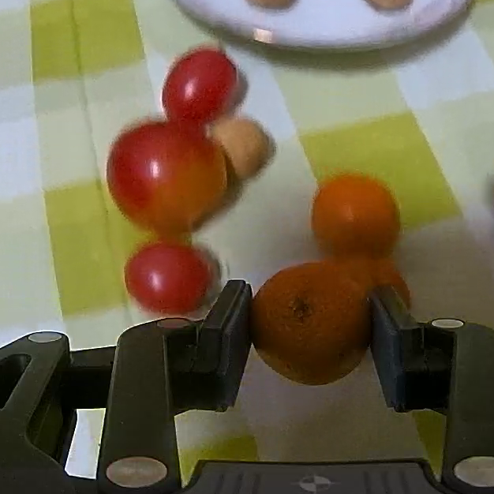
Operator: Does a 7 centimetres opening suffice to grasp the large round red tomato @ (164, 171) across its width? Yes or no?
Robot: Yes.
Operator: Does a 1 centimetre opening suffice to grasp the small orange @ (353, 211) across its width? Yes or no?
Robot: No.
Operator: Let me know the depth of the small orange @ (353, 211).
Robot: The depth is 21.2 centimetres.
